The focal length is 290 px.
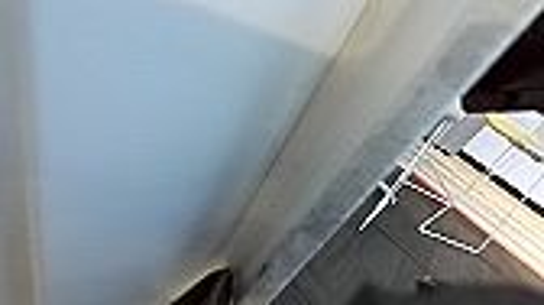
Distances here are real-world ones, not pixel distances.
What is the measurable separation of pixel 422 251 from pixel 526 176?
2204mm

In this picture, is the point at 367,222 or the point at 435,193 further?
the point at 435,193

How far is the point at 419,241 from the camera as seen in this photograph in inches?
74.86

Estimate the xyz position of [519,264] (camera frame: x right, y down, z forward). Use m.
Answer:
(1.896, 0.784, 2.174)

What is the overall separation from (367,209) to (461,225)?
94.2 cm

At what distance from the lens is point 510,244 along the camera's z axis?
92.25 inches

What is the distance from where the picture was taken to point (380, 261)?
1621 mm

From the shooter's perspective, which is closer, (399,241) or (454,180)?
(399,241)

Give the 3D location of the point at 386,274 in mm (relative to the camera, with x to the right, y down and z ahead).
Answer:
(642, 615, 1566)

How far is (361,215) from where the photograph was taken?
6.097 feet

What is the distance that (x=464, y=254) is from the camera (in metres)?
1.985

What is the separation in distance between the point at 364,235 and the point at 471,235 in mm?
1095

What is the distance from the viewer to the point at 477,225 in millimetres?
2381

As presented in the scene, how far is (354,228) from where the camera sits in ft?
5.740

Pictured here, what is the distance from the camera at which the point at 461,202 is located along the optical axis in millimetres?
2557

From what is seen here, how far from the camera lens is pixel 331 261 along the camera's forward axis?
148.6 cm

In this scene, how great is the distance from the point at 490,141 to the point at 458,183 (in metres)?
1.062

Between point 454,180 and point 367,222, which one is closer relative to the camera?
point 367,222

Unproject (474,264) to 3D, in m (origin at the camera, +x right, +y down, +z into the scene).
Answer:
(1.393, 0.703, 1.950)

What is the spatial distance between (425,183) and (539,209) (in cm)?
159.0

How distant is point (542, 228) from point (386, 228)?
2192 millimetres
